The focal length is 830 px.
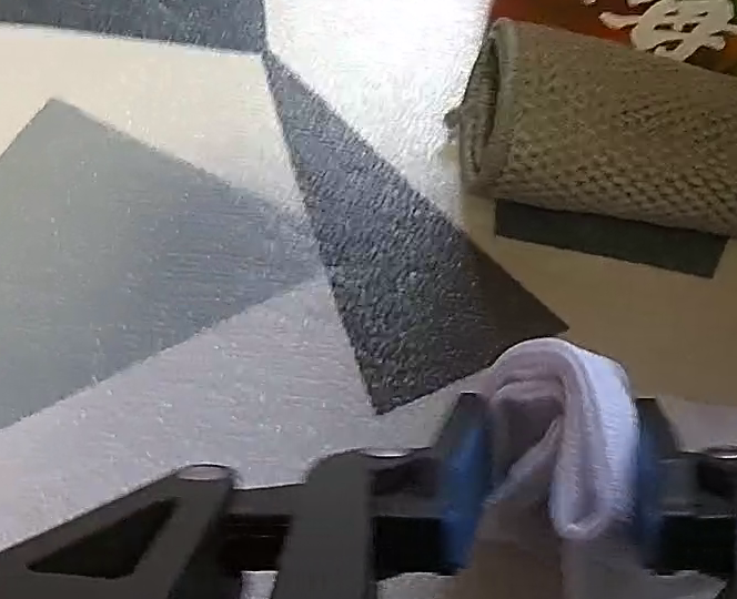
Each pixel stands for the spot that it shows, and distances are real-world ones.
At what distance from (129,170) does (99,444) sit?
83mm

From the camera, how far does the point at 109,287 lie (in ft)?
0.656

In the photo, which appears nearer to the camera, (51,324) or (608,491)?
(608,491)

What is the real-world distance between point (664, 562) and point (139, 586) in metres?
0.061

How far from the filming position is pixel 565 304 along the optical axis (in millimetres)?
210

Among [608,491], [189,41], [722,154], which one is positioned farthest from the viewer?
[189,41]

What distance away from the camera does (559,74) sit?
0.691 feet

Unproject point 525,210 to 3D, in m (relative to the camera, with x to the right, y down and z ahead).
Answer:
(0.044, -0.025, 0.229)

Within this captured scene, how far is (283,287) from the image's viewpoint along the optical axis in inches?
8.07

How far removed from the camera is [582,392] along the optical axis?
126 millimetres

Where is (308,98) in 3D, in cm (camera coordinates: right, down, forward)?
(-2.0, -6.1, 24.9)

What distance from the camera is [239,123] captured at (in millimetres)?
239

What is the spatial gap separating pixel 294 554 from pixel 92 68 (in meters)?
0.210

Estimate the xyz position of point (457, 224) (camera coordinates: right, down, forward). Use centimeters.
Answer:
(2.4, -2.0, 22.3)

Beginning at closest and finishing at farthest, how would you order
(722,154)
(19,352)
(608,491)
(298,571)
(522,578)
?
1. (298,571)
2. (608,491)
3. (522,578)
4. (19,352)
5. (722,154)

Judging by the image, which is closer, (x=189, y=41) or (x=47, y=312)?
(x=47, y=312)

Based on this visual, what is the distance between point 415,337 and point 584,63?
0.292 feet

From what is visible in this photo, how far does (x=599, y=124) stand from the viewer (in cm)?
20.8

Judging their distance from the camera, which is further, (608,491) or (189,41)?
(189,41)

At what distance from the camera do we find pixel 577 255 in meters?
0.221

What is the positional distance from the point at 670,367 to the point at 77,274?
15.2cm

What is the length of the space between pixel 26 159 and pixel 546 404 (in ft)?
0.546

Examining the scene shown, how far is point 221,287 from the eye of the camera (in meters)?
0.203
